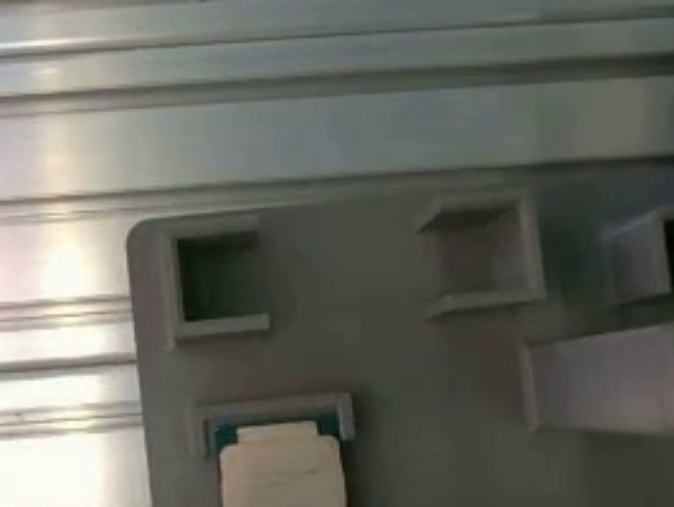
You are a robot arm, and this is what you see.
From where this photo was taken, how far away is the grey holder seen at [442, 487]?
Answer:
About 369 millimetres.
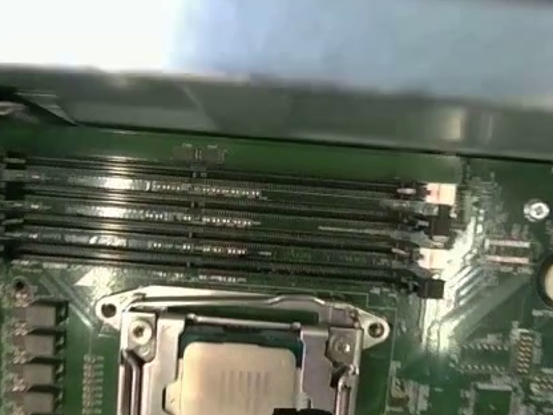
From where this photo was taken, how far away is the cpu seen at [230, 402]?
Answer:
About 180 millimetres.
